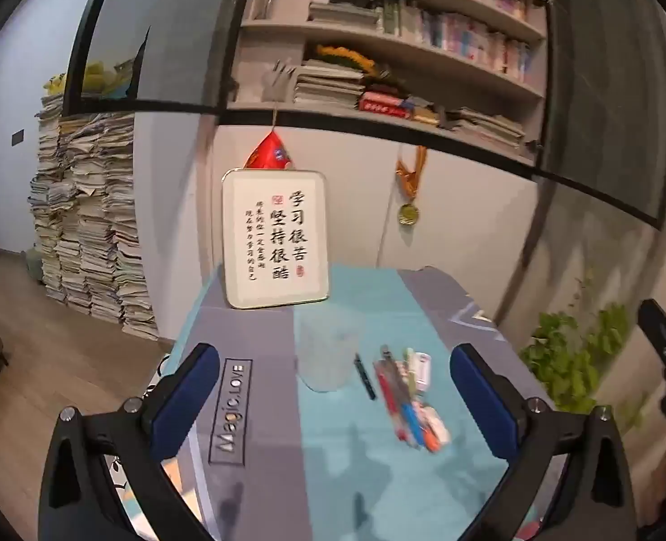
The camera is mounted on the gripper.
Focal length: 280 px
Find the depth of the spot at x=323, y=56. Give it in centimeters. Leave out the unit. 65.5
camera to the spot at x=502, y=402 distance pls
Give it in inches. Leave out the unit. 2.6
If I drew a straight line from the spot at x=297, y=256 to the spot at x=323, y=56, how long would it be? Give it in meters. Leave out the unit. 0.658
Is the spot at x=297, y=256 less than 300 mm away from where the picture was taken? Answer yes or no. No.
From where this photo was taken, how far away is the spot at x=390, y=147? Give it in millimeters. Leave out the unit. 669
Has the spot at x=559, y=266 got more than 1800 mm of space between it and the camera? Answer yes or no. No.
